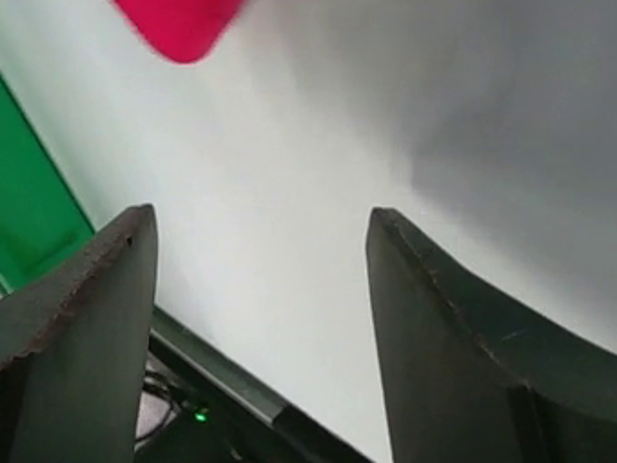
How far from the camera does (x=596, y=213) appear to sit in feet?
0.413

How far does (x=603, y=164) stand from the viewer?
119 millimetres

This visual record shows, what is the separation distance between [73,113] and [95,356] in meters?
0.234

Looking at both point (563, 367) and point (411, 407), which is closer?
point (563, 367)

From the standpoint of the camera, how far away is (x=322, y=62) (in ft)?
0.516

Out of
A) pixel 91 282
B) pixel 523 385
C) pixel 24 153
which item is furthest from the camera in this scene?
pixel 24 153

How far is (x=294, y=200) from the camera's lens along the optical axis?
0.662 feet

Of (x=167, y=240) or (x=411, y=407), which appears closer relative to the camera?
(x=411, y=407)

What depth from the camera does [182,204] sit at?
27.0 centimetres

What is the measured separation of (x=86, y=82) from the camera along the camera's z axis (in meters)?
0.277

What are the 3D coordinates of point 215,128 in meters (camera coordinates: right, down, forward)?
(-0.029, -0.033, 0.213)

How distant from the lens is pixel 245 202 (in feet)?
0.743

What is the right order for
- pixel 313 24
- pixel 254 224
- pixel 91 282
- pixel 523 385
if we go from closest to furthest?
pixel 523 385 < pixel 91 282 < pixel 313 24 < pixel 254 224

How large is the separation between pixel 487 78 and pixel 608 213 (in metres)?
0.032

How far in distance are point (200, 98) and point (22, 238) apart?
0.230 metres

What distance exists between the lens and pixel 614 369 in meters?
0.079

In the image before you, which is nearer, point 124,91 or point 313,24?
point 313,24

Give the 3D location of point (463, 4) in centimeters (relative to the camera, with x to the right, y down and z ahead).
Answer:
(2.7, -4.0, 12.2)

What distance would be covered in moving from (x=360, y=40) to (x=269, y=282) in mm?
123

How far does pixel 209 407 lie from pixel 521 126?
1.027 ft

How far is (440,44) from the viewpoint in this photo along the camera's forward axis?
13.1 centimetres

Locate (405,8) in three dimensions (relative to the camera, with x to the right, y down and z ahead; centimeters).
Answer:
(1.9, -4.3, 13.2)

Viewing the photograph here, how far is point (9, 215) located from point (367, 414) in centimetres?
24.6
